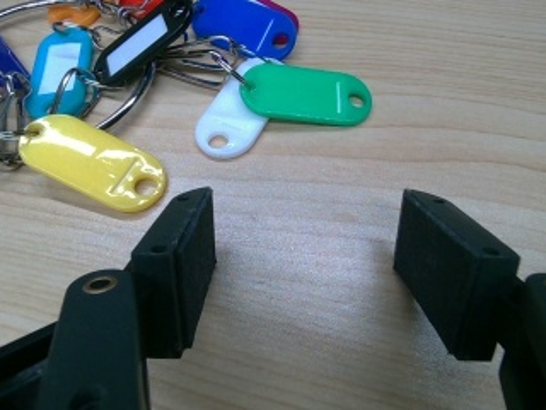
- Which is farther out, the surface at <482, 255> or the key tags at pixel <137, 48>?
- The key tags at pixel <137, 48> is the more distant one.
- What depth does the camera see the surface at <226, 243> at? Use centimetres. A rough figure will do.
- I'd estimate 11 cm.
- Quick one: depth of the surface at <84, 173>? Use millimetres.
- Estimated at 115 mm.
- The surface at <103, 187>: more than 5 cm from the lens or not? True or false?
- True.
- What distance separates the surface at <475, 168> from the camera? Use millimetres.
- About 125 mm.
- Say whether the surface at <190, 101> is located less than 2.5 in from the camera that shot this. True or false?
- False.
